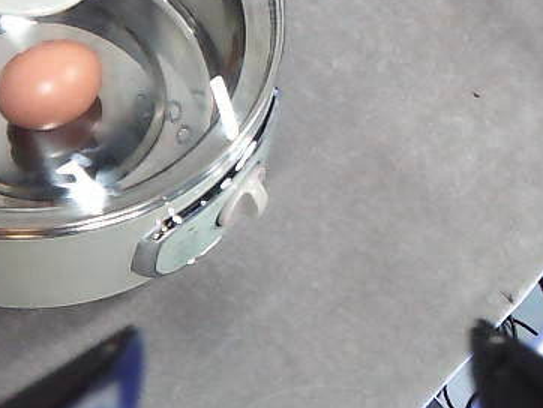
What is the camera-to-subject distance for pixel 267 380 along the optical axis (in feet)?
1.345

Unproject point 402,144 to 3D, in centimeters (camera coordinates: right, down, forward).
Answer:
(9.5, -4.3, 49.0)

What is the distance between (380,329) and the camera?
0.435 metres

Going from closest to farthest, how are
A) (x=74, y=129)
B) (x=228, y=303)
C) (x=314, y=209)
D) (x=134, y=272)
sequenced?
(x=134, y=272), (x=74, y=129), (x=228, y=303), (x=314, y=209)

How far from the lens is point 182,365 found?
40.4cm

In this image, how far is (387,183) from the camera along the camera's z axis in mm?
475

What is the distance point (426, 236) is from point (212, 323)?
160mm

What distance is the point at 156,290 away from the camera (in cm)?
41.7

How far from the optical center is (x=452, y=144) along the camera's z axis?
1.634 feet

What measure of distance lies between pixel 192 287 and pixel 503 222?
226mm

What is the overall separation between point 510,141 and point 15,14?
36.5cm

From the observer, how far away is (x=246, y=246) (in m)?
0.439

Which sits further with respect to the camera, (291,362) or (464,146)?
(464,146)

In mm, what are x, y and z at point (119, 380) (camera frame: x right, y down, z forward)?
(-25, 30, 115)

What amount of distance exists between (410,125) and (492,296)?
0.136 metres

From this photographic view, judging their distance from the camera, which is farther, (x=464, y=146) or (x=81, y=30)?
(x=464, y=146)

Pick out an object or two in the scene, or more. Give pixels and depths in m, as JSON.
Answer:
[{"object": "egg", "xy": [47, 86], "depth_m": 0.357}]

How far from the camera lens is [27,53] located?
36.2cm
